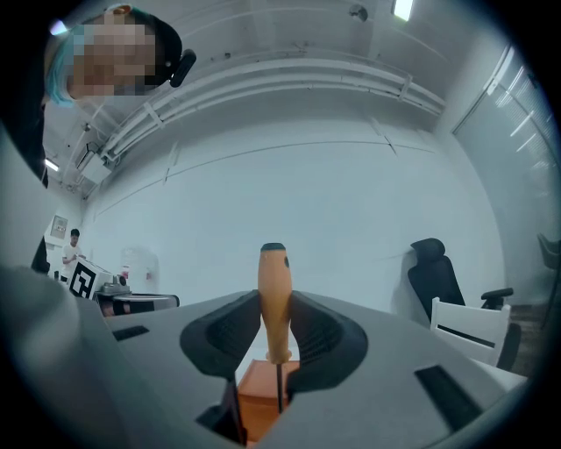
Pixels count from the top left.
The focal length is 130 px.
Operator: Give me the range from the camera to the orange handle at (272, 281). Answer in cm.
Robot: 9.7 cm.
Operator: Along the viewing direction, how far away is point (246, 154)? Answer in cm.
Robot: 115.4 cm.
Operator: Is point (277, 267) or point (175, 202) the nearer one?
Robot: Point (277, 267).
